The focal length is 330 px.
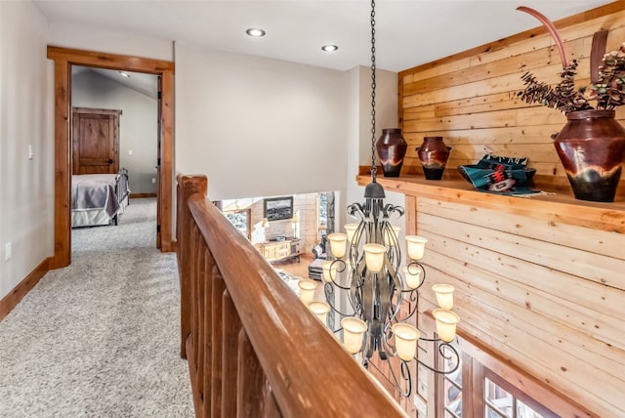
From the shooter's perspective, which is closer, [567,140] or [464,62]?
[567,140]

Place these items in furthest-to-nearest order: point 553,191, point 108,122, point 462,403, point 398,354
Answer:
point 108,122 → point 462,403 → point 553,191 → point 398,354

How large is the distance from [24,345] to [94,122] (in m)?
7.98

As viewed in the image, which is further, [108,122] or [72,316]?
[108,122]

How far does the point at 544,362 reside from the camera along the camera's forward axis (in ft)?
8.46

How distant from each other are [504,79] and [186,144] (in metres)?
3.12

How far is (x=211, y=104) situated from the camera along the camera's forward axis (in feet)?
11.5

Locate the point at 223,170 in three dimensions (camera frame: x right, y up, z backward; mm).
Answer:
(-970, 419, -3625)

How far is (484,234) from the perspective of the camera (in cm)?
304

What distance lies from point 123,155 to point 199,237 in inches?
347

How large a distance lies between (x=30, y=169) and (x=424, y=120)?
3852mm

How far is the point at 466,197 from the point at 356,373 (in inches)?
108

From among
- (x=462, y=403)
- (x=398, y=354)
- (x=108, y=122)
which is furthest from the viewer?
(x=108, y=122)

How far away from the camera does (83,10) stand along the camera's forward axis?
2.72 m

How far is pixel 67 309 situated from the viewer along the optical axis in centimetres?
217

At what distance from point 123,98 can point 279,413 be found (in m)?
9.81

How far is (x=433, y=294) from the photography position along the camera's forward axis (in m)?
3.52

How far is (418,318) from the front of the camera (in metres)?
3.65

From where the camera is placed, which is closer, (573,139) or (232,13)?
(573,139)

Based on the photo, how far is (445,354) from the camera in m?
3.51

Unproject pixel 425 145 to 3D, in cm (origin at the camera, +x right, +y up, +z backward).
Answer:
(118, 67, -349)

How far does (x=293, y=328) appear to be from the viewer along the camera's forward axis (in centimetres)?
42

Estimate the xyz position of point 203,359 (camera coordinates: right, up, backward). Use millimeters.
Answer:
(-364, -504, -1115)
